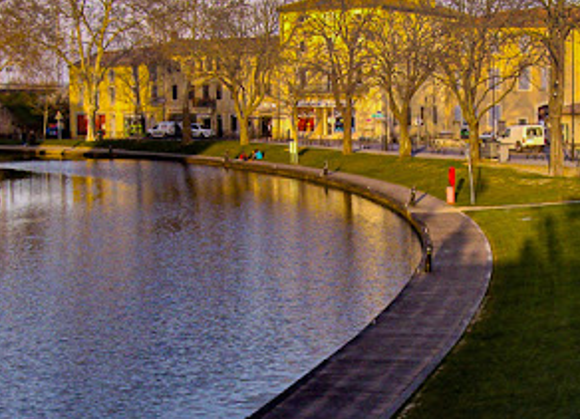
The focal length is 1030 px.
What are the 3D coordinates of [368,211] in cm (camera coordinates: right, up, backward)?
(362, -9, -4744)

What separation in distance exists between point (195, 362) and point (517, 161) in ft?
145

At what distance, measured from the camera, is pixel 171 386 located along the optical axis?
1954 cm

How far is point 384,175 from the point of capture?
60.6m

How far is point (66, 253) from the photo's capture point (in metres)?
37.0

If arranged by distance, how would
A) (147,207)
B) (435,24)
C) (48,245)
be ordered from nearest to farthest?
(48,245) < (147,207) < (435,24)

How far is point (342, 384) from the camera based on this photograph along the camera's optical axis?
56.6ft

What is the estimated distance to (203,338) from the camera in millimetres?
23279

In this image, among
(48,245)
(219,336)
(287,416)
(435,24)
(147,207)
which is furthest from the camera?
(435,24)

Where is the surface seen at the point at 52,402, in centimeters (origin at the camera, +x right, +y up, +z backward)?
(-418, -343, -1885)

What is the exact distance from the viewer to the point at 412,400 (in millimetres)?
16491

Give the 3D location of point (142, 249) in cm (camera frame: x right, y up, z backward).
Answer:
(-519, -142, -3741)

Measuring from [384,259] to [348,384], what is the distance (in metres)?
16.4

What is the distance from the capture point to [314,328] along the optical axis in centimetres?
2396

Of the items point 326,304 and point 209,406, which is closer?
point 209,406

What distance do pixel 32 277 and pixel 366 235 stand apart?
12789mm

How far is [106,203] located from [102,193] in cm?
585

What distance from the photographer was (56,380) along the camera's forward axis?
2031 centimetres

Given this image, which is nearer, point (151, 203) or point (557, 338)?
point (557, 338)

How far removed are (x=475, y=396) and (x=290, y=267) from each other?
16.4 m

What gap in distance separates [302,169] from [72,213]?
22.2 m

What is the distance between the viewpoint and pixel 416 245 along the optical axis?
36.0 m

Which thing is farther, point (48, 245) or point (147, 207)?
point (147, 207)
